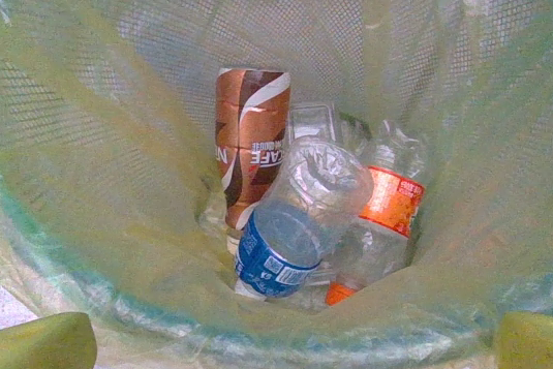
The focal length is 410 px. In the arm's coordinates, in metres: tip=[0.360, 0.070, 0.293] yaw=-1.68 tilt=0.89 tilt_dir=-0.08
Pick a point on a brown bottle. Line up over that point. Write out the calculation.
Brown bottle: pixel (251, 131)
Where the gripper would land: (293, 333)
Gap right in the image ≈ -0.036 m
Gap up in the image ≈ 0.161 m
Image right, in the arm's axes = (cos(yaw), sin(yaw)) = (cos(-1.68), sin(-1.68)) = (-0.109, -0.994)
Image up, in the arm's axes = (-sin(yaw), cos(yaw)) = (0.994, -0.109)
Move = gap right × image right + gap up × image up = -0.036 × (-0.109, -0.994) + 0.161 × (0.994, -0.109) = (0.164, 0.018) m
Target = tip + move = (0.360, 0.070) + (0.164, 0.018) = (0.524, 0.088) m
Distance to move = √(0.164² + 0.018²) = 0.165 m
Lined up before the move (within 0.02 m)? 0.165 ≥ 0.02, so no
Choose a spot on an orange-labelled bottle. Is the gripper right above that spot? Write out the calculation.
Orange-labelled bottle: pixel (389, 203)
Where the gripper would land: (293, 333)
Gap right in the image ≈ 0.071 m
Gap up in the image ≈ 0.109 m
Image right, in the arm's axes = (cos(yaw), sin(yaw)) = (cos(-1.68), sin(-1.68)) = (-0.109, -0.994)
Image up, in the arm's axes = (-sin(yaw), cos(yaw)) = (0.994, -0.109)
Move = gap right × image right + gap up × image up = 0.071 × (-0.109, -0.994) + 0.109 × (0.994, -0.109) = (0.101, -0.082) m
Target = tip + move = (0.360, 0.070) + (0.101, -0.082) = (0.461, -0.012) m
Distance to move = √(0.101² + (-0.082)²) = 0.130 m
Lined up (within 0.02 m)? 0.130 ≥ 0.02, so no
